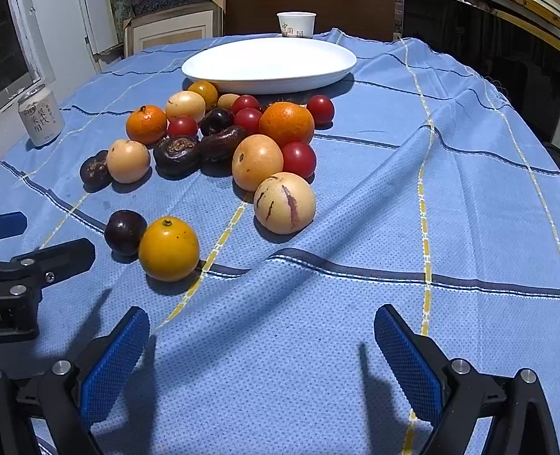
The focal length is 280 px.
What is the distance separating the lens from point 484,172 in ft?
0.725

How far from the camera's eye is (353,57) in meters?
0.341

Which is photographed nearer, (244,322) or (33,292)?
(33,292)

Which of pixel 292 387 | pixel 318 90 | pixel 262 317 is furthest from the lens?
pixel 318 90

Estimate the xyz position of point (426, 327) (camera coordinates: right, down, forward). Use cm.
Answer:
(8.4, 5.6, 13.6)

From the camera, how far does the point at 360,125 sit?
27.6 centimetres

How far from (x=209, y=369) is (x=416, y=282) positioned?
128mm

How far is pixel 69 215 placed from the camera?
204mm

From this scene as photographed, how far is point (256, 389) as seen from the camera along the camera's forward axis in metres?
0.120

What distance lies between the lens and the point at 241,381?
0.404 ft

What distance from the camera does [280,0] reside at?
39.65 inches

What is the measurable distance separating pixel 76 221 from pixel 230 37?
2.039 ft

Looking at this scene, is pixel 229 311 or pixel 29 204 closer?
pixel 229 311

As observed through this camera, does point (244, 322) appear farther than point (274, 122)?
No

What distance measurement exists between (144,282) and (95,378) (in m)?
0.108

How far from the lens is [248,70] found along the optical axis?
1.259ft

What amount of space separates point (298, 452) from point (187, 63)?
1.519 feet

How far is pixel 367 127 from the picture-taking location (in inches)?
10.71

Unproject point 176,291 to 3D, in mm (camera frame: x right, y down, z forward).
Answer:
(-62, 39, 158)

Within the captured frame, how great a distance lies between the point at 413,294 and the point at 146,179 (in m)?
0.231

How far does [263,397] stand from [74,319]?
0.427ft

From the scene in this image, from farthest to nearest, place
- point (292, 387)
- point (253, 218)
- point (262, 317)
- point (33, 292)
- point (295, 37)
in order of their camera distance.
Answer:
point (295, 37) → point (253, 218) → point (262, 317) → point (292, 387) → point (33, 292)

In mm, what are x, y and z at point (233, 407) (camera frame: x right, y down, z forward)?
(-21, 87, 114)
